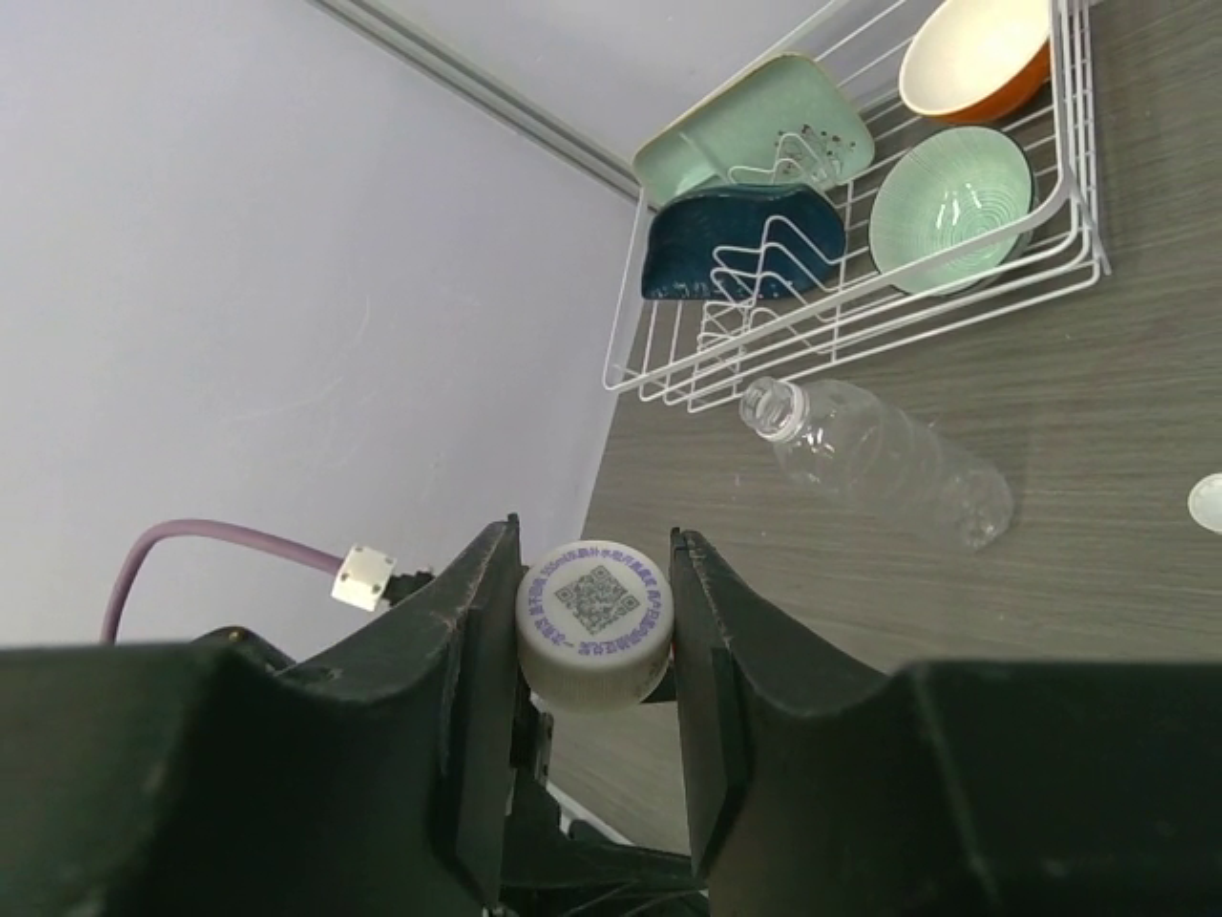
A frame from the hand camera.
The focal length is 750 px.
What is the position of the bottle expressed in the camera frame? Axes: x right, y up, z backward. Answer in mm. 124, 5, -392
